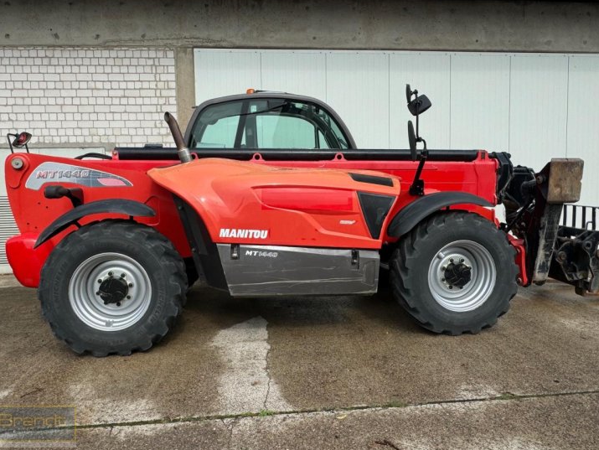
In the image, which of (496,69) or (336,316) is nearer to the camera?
(336,316)

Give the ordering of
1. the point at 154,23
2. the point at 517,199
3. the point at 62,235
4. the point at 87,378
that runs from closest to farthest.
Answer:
the point at 87,378 < the point at 62,235 < the point at 517,199 < the point at 154,23

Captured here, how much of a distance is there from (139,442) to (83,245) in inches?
56.5

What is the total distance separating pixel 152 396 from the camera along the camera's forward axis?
229cm

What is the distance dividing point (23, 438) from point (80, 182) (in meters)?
1.84

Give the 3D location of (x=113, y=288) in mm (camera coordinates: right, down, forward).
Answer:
(-1304, 446, 2806)

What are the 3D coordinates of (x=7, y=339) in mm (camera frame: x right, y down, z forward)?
(-2401, 941, 3312)

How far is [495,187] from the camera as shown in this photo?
354 centimetres

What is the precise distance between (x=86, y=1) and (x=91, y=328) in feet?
19.0

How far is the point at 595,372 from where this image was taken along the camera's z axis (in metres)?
2.48

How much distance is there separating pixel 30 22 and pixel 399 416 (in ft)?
24.8

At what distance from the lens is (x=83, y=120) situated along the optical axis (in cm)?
637

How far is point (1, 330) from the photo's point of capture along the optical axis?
3.56 m

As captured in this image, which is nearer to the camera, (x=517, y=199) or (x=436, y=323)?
(x=436, y=323)

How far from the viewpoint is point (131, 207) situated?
287 cm

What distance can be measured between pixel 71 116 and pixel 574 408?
7186 mm

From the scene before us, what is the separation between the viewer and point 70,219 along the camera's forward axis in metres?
2.84

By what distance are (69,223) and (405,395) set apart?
2.53 metres

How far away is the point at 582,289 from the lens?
145 inches

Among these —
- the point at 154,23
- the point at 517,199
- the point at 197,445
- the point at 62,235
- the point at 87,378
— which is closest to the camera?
the point at 197,445

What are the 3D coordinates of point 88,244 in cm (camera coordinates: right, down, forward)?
(-145, 13, 275)

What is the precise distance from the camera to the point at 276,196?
2.78 metres
